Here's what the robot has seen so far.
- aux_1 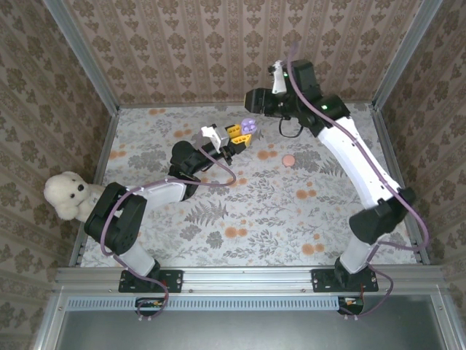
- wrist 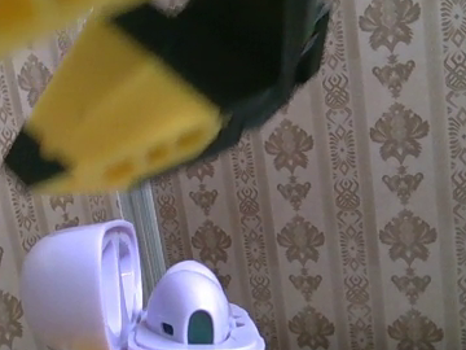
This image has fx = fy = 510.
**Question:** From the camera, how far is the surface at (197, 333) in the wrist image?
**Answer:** About 67 millimetres

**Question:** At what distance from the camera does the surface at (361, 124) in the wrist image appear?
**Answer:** About 668 millimetres

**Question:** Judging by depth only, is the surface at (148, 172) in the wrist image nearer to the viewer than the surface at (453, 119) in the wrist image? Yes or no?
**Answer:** Yes

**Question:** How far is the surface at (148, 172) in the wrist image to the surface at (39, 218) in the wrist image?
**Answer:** About 528 millimetres

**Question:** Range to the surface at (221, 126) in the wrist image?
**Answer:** About 152 millimetres

